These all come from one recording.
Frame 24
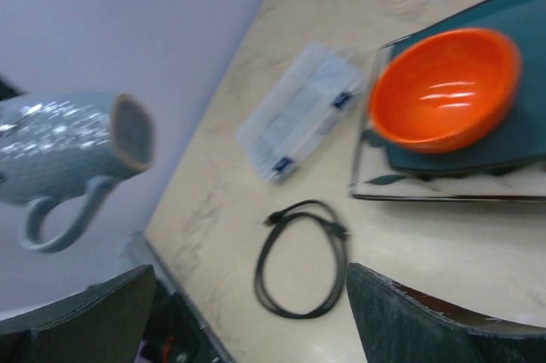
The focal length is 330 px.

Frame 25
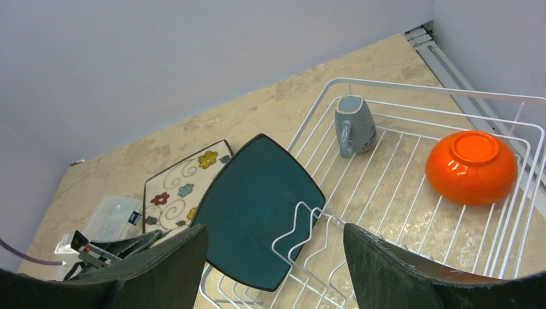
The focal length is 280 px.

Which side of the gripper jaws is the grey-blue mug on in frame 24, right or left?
left
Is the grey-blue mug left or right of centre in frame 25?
right
